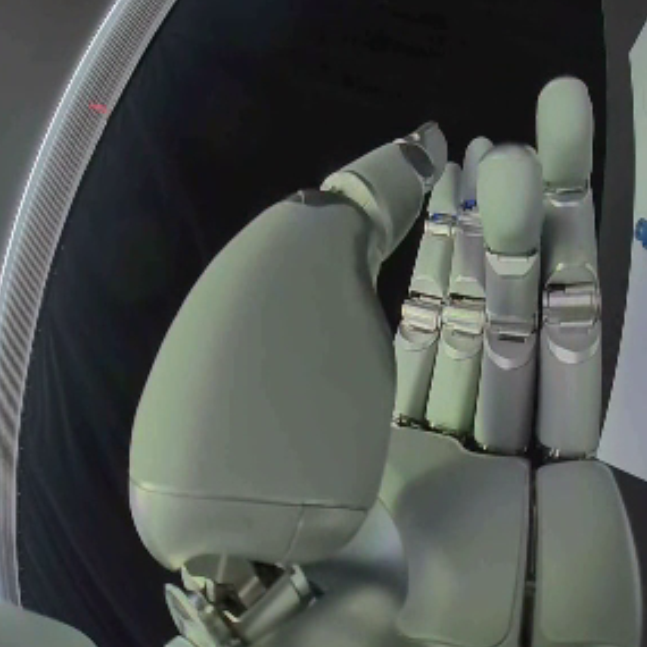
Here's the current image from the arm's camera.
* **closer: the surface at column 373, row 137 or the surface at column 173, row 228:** The surface at column 373, row 137
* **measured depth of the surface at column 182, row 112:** 99.3 cm
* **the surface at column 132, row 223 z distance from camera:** 101.9 cm
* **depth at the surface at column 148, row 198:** 100.0 cm
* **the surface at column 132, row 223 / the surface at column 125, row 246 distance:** 7.2 cm
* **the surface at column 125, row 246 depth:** 102.0 cm
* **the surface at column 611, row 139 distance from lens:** 27.0 cm
